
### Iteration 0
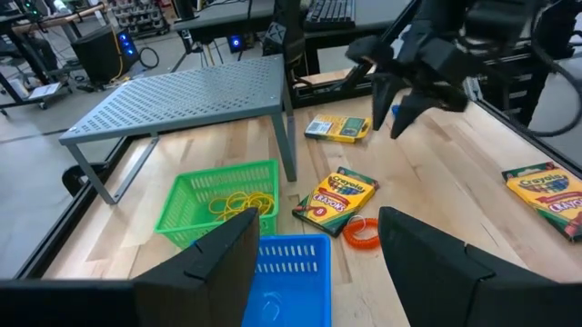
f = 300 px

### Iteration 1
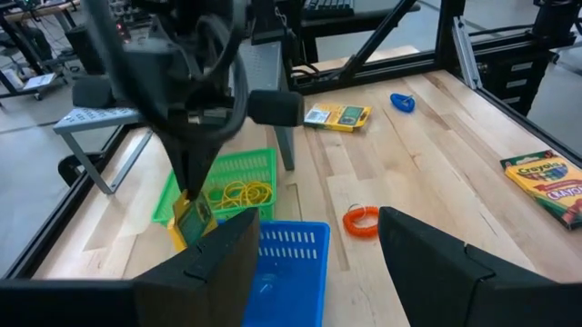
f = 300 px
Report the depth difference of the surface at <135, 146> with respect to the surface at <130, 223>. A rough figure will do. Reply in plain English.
The difference in camera distance, the surface at <135, 146> minus the surface at <130, 223>, is 7 in.
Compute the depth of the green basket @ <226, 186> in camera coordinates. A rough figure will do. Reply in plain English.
The picture puts the green basket @ <226, 186> at a depth of 17 in.
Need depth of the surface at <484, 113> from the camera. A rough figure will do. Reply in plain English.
The surface at <484, 113> appears at a camera distance of 20 in.
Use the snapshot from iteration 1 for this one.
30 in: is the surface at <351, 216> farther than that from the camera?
No
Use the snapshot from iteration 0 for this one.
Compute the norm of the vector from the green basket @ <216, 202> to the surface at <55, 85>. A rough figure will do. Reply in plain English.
The Euclidean distance from the green basket @ <216, 202> to the surface at <55, 85> measures 169 in.
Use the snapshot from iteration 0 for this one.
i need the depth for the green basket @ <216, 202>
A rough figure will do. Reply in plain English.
The green basket @ <216, 202> lies at roughly 18 in from the camera.
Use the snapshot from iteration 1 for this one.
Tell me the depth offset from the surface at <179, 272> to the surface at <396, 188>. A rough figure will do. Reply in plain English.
The surface at <396, 188> sits deeper in the scene than the surface at <179, 272>, by 13 in.
